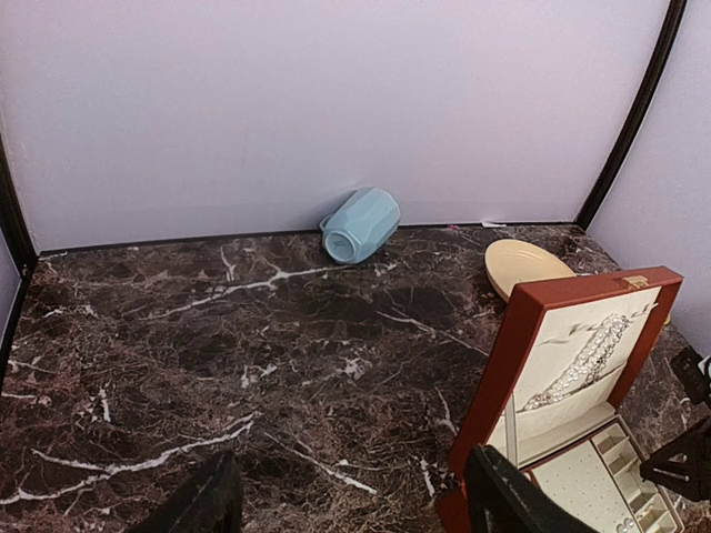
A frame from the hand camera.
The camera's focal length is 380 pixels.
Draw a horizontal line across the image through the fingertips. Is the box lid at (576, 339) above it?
yes
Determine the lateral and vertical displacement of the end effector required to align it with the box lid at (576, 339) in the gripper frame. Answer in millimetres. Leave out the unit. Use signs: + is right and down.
175, 67
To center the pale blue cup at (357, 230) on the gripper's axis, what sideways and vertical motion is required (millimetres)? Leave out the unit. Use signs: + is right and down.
10, 69
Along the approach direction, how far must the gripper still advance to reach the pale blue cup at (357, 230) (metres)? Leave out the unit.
0.409
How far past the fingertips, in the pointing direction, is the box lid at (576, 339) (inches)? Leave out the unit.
5.9
